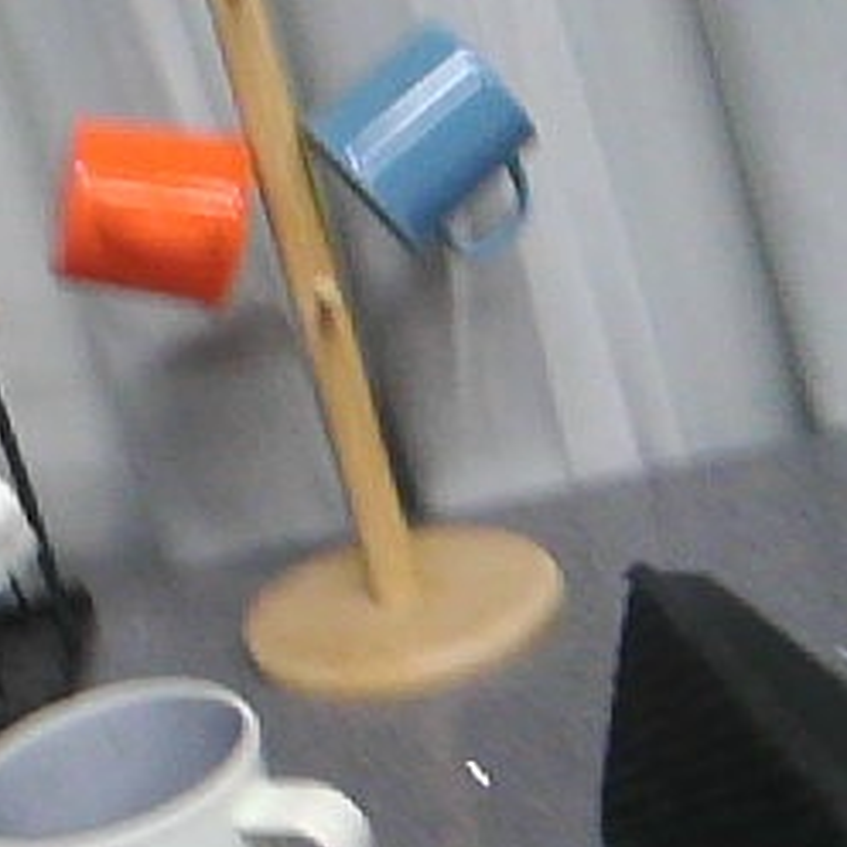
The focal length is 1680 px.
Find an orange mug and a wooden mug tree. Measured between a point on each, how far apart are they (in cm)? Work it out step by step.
Orange mug: at (155, 196), depth ~ 67.4 cm
Wooden mug tree: at (404, 613), depth ~ 69.2 cm
Difference across the image ~ 19.9 cm
Depth difference = 69.2 - 67.4 = 1.8 cm
Total distance = sqrt(difference across the image**2 + depth difference**2) = sqrt(19.9**2 + 1.8**2) = 20.0 cm
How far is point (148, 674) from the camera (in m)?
0.726
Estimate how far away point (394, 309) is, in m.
0.795
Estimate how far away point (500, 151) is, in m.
0.667
